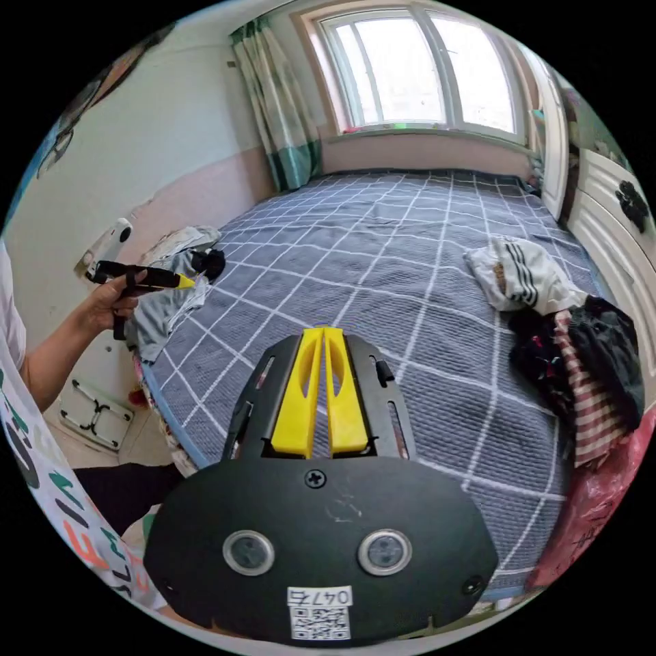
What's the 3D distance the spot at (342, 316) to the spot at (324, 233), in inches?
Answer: That's roughly 20.3 inches.
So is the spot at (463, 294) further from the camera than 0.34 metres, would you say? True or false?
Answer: true
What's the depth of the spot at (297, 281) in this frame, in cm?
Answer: It's roughly 63.0 centimetres from the lens.
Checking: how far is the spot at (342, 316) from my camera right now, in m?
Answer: Roughly 0.494 metres.
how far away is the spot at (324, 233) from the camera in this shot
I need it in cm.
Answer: Roughly 80.7 centimetres from the viewpoint.
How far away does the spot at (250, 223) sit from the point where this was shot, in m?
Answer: The camera is 1.217 metres from the spot at (250, 223).
